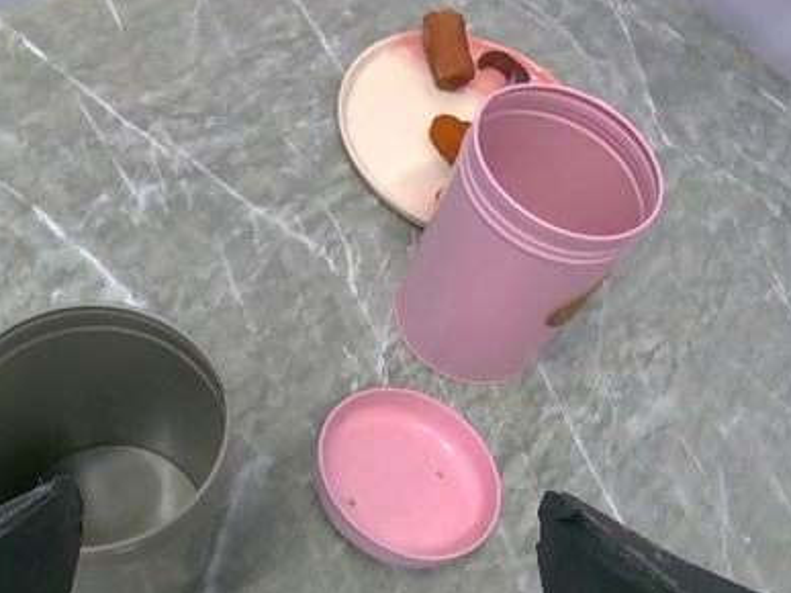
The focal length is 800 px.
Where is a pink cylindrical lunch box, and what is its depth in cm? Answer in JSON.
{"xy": [556, 183], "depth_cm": 45.9}
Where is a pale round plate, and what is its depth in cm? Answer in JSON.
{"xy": [389, 101], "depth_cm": 61.2}
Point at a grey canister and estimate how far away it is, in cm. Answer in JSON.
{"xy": [99, 395], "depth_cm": 38.5}
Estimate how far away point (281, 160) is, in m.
0.575
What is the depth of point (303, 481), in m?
0.473
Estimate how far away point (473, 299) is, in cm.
45.5
